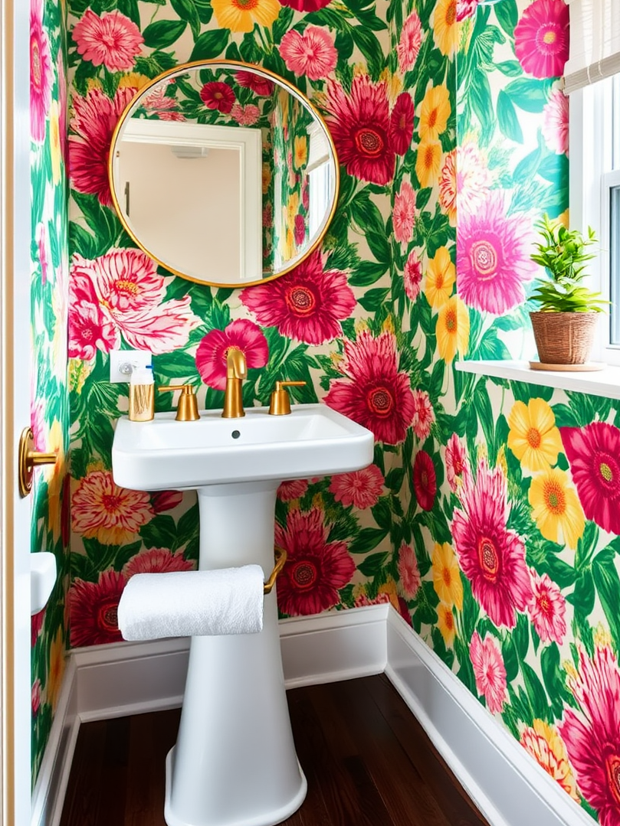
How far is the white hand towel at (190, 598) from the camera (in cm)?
145.0
